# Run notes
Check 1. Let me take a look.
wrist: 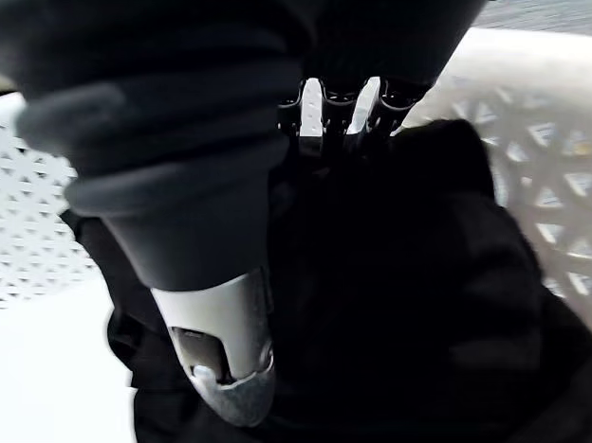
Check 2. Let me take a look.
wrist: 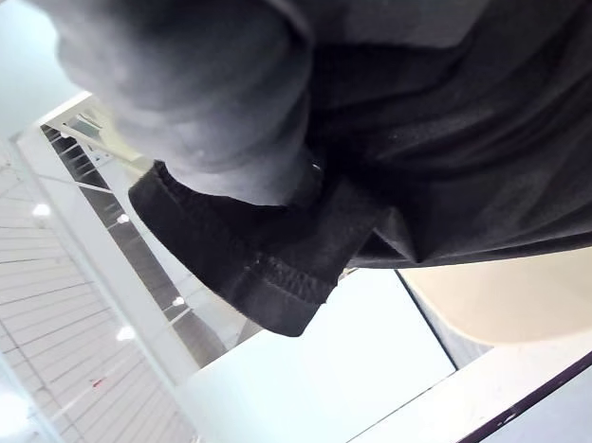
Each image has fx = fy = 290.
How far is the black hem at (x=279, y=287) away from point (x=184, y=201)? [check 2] It comes to 4.1cm.
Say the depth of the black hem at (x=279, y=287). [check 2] Estimated at 8.8cm.
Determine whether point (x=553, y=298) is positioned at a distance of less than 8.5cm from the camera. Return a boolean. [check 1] false
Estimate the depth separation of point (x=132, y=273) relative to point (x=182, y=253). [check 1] Looks like 5.3cm.
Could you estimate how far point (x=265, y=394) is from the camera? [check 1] The camera is 7.6cm from point (x=265, y=394).
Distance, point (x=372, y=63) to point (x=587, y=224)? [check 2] approx 11.6cm
